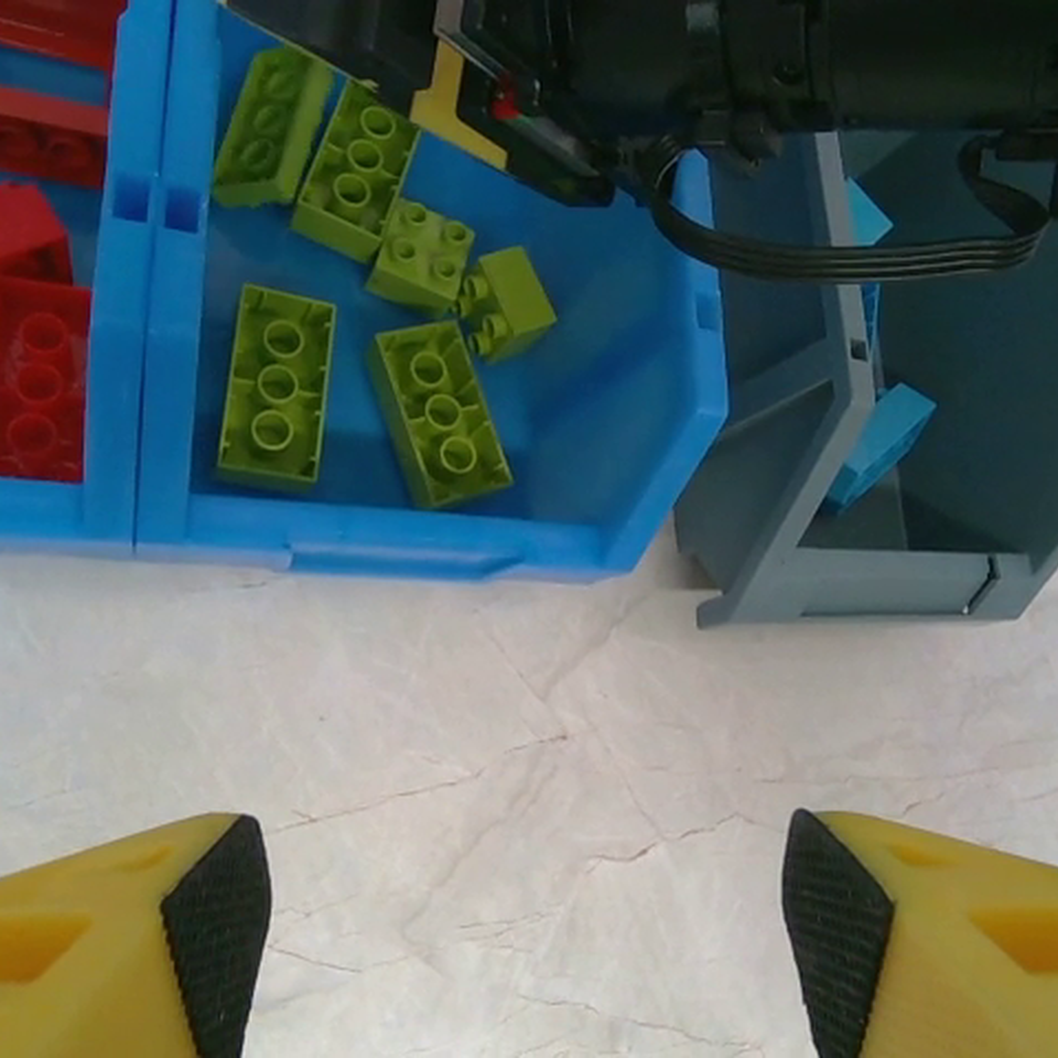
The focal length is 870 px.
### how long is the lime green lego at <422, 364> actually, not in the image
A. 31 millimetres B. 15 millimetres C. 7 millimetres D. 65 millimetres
D. 65 millimetres

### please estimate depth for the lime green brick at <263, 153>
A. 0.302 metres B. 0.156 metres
A. 0.302 metres

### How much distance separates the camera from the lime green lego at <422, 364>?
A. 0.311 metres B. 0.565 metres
A. 0.311 metres

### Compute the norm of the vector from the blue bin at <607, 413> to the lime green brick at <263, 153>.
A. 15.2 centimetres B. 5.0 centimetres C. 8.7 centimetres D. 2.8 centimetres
A. 15.2 centimetres

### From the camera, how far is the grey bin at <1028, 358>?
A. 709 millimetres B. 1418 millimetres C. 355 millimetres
C. 355 millimetres

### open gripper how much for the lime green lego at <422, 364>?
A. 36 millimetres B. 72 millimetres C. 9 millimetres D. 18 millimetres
A. 36 millimetres

